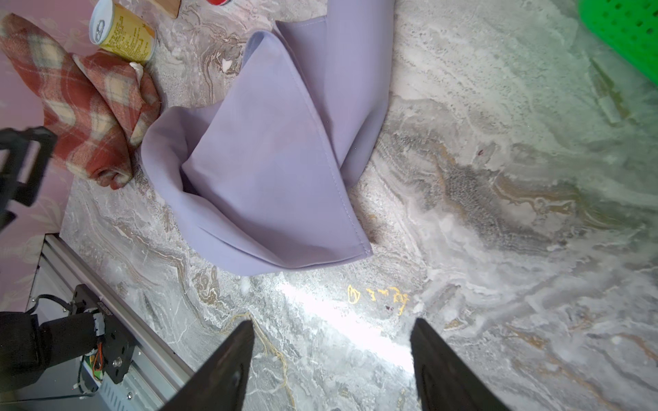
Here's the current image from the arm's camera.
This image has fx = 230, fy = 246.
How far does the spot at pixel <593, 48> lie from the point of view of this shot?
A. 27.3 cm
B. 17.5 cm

B

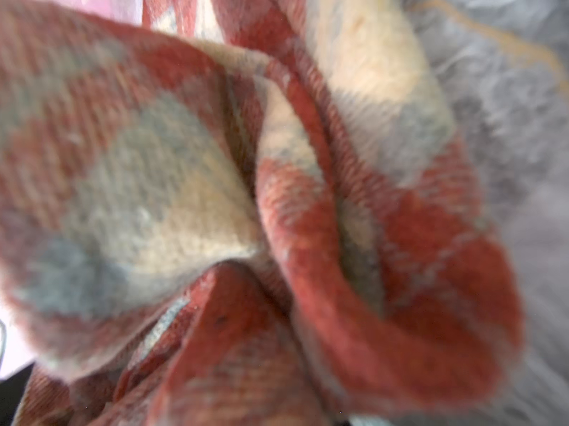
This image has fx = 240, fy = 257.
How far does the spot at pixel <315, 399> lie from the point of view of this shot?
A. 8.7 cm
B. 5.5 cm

B

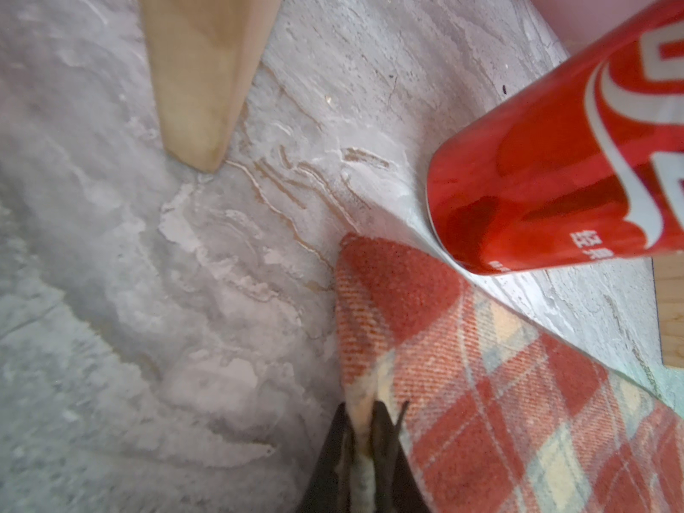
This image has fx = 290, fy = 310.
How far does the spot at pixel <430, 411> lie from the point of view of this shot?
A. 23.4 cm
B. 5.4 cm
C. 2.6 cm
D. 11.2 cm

D

